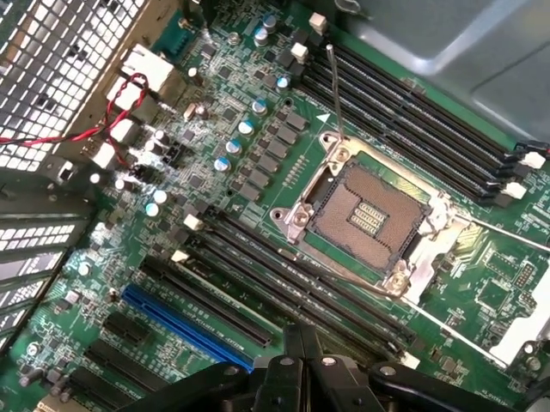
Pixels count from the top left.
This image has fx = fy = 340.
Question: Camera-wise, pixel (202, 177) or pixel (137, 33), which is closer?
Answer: The closer one is pixel (137, 33).

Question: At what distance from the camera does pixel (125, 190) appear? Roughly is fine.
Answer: 21 cm from the camera.

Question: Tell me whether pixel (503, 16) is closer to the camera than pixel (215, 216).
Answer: Yes.

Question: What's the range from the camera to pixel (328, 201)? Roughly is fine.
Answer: Looks like 21 cm.

